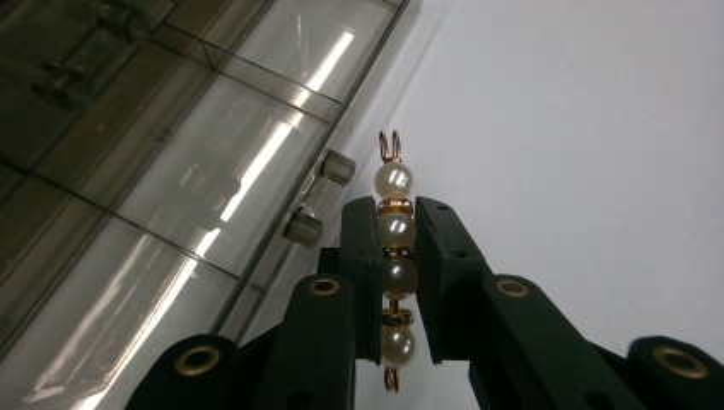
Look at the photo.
which of the spot at (115, 246) and the pearl pin near (393, 257) does the camera see from farther away

the spot at (115, 246)

How far into the scene is the spot at (434, 67), counting from the camera (cm)? Round it. Spell it out.

seventeen centimetres

I'd like the distance from the camera to the spot at (468, 50). (Unit: cm) Round it. Spell it out.

seventeen centimetres

Along the viewing direction, how far away is the spot at (584, 352) (cm)? Round it. Spell it out.

five centimetres

Next, the distance between the pearl pin near (393, 257) and the spot at (543, 81). (Unit: cm) Round it. Spell it out.

thirteen centimetres

I'd like the distance from the camera to the spot at (620, 199). (Unit: cm) Round it. Spell it out.

fifteen centimetres

Which is closest to the camera between the spot at (429, 315) and the spot at (543, 81)?

the spot at (429, 315)

